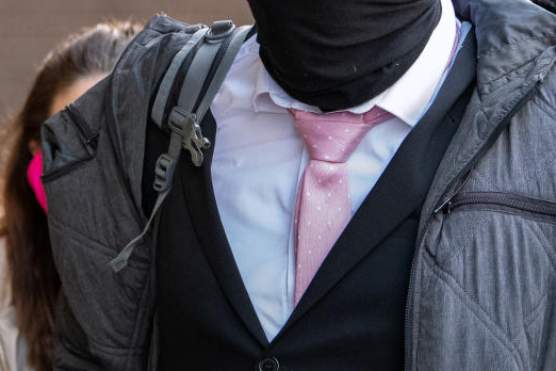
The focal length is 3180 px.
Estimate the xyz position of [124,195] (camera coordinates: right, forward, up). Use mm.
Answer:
(-247, 5125, -16)

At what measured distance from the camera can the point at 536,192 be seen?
459 cm

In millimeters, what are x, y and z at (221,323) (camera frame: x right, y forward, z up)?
(-84, 4729, -204)

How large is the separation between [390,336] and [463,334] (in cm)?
16

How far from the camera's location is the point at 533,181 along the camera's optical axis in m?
4.60

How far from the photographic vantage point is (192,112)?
5.05 metres

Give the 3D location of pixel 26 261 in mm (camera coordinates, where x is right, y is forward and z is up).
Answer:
(-450, 5707, -136)

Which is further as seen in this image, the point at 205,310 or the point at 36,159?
the point at 36,159

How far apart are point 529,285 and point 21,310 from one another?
1.37m

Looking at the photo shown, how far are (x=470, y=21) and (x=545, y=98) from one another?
392 millimetres

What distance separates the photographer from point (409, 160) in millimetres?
4686

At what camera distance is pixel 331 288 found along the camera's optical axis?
4.60 metres

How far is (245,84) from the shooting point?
514 cm

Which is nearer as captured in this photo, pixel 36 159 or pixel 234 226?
pixel 234 226

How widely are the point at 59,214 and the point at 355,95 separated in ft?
2.22

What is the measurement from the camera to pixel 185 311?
4.82m

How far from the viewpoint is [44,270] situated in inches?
225

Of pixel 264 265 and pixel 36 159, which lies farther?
pixel 36 159

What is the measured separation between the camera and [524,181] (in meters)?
4.60

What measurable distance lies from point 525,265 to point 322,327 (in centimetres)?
31

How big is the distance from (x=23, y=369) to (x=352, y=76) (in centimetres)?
121
